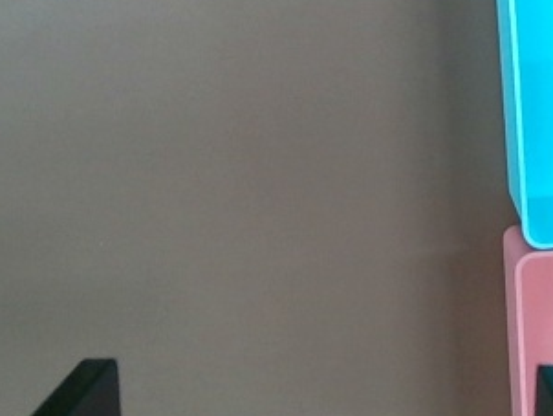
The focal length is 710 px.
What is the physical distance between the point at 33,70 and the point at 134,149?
104mm

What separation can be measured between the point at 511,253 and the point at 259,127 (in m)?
0.230

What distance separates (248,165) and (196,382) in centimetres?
19.9

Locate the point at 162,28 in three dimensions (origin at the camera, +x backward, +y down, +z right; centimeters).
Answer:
(-58.5, -14.7, -9.3)

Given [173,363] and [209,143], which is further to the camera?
[173,363]

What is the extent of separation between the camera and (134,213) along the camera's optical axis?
62.7 cm

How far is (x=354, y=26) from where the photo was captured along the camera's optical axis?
0.564 meters

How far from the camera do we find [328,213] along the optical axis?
1.985 feet

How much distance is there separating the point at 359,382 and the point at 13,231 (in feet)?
1.062

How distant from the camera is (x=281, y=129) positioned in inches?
23.33

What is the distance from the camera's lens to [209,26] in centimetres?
57.9

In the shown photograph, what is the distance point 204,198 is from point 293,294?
112 millimetres

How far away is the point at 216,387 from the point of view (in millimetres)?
657

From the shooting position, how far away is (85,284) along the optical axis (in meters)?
0.648

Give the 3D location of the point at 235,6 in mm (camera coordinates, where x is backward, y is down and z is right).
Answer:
(-572, -164, -33)

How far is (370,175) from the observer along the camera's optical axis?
59.2cm

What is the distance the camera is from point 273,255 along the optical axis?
2.035 ft

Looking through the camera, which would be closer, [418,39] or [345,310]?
[418,39]

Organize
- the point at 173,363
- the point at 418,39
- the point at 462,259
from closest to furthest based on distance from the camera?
the point at 418,39 < the point at 462,259 < the point at 173,363

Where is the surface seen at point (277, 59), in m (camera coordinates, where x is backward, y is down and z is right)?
(-0.578, -0.122, 0.001)

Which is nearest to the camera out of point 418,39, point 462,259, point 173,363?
point 418,39

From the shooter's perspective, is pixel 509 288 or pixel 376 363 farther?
pixel 376 363

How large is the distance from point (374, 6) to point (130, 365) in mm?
375
